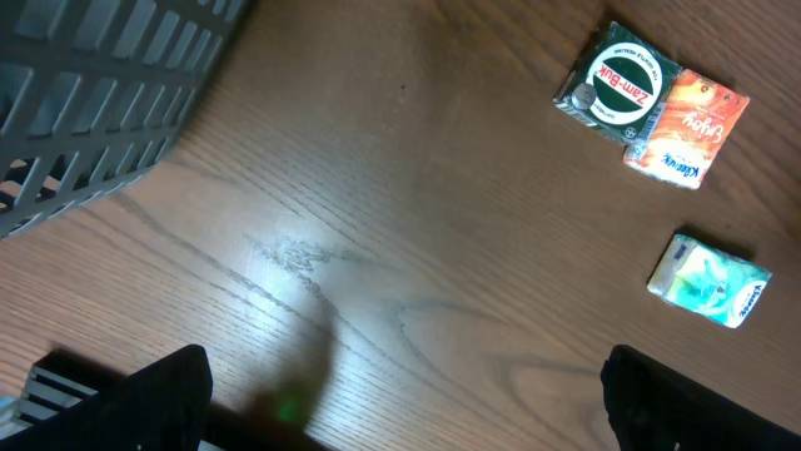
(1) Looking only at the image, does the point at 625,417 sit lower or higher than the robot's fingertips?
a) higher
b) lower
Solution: b) lower
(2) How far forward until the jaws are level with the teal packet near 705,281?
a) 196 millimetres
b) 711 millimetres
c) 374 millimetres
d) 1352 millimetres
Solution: a) 196 millimetres
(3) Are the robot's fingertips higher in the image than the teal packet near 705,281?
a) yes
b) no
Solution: b) no
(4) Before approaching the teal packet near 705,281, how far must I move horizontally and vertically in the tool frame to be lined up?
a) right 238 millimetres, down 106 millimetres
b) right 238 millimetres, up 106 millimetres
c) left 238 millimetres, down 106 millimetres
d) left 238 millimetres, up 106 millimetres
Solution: a) right 238 millimetres, down 106 millimetres
